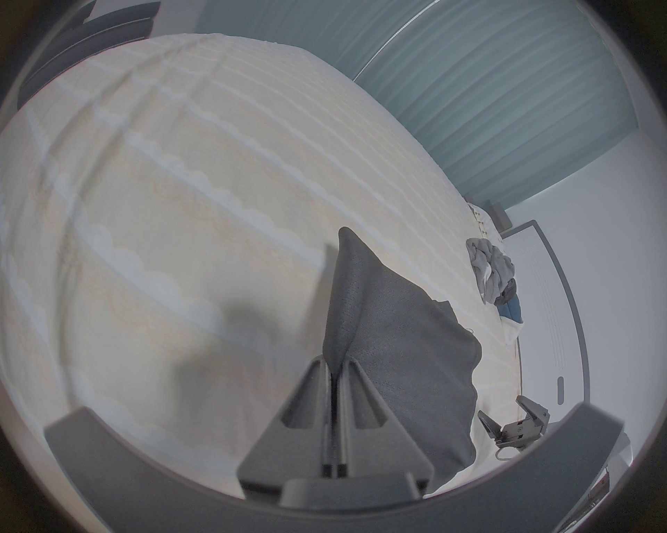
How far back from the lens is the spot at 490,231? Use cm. About 91.0 cm
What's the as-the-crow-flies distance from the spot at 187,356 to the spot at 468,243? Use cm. About 70.1 cm
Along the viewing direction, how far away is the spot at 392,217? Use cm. About 25.0 cm
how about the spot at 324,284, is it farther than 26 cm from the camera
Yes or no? No
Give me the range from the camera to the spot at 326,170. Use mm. About 201 mm
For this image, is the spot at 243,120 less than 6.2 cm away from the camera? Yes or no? No
